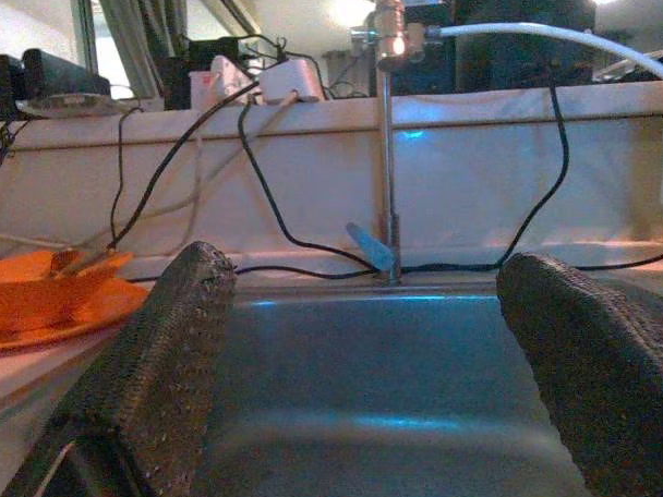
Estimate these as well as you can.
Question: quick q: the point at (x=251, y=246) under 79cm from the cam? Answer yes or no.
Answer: Yes

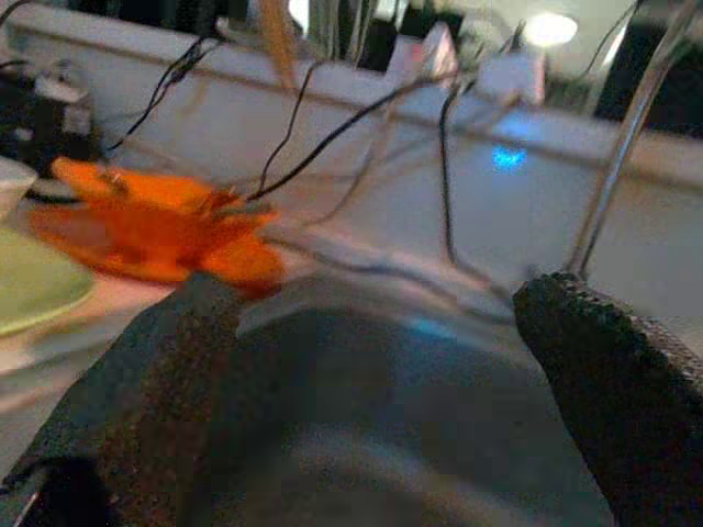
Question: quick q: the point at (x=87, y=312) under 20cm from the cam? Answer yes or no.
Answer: No

